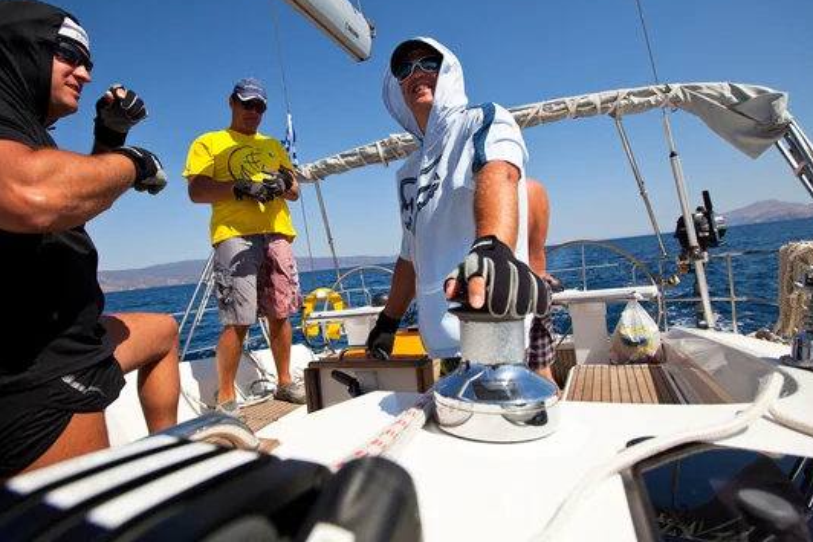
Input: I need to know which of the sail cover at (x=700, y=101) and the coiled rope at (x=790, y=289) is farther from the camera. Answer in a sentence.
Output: The sail cover sits farther back.
